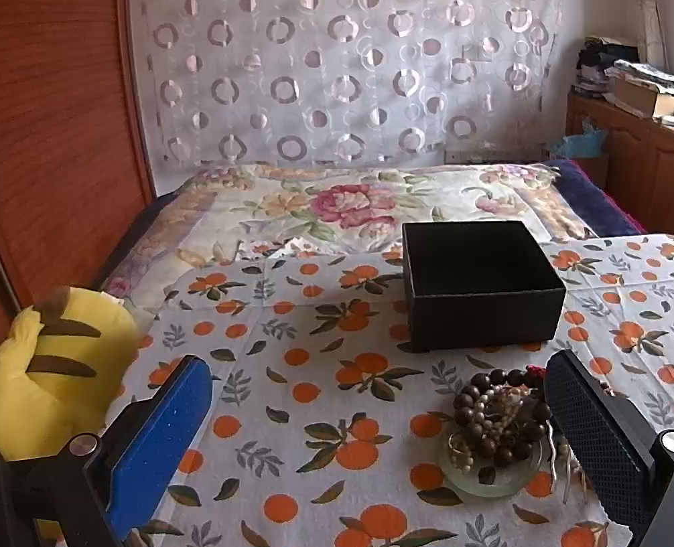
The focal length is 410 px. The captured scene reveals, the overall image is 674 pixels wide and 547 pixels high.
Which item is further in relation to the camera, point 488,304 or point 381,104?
point 381,104

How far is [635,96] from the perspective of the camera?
1.40 m

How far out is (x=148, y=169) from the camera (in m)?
1.32

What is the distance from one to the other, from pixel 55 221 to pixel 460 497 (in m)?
0.99

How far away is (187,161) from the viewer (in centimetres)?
221.5

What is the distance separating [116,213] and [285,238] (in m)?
0.53

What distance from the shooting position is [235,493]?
0.24 m

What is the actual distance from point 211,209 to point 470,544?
46.12 inches

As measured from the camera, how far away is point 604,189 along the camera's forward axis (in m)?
1.74

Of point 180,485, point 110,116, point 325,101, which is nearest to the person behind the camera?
point 180,485

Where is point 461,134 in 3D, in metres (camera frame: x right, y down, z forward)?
(0.690, -0.770, 2.128)

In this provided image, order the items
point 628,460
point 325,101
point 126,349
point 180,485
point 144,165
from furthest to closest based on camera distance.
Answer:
1. point 325,101
2. point 144,165
3. point 126,349
4. point 180,485
5. point 628,460

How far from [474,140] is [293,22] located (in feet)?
3.89

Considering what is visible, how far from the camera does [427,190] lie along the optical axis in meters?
1.31

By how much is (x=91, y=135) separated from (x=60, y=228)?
0.963ft

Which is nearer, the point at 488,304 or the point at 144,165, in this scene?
the point at 488,304

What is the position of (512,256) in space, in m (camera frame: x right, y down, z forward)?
(0.184, -0.016, 0.407)

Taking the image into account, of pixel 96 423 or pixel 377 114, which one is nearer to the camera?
pixel 96 423

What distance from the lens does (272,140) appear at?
2168mm

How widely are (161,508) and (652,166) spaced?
1969 mm

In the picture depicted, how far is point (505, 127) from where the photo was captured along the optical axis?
81.38 inches

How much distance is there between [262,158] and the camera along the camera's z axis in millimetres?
2218

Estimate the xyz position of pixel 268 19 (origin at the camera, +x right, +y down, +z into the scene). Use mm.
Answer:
(-382, -1293, 1812)
